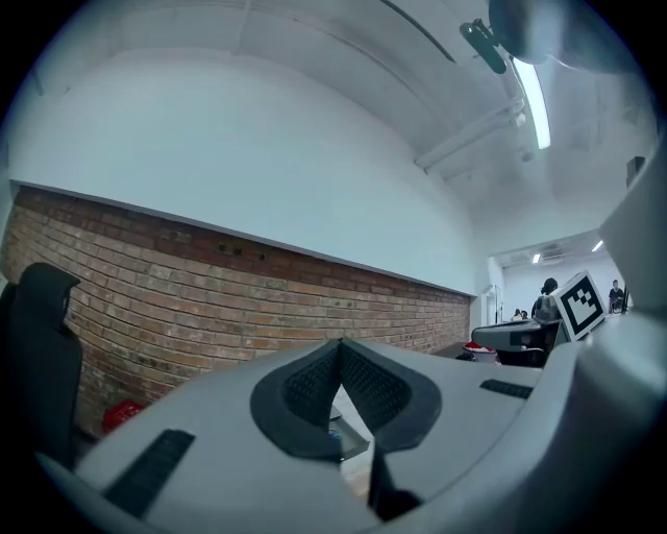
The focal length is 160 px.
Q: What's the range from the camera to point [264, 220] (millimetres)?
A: 626 mm
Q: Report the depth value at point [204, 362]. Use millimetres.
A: 510 mm
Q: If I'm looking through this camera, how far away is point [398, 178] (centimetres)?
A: 124.9 cm
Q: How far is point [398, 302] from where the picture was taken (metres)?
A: 1.181 m
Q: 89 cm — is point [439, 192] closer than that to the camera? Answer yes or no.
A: No
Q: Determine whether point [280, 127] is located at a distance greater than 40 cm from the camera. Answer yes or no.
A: Yes
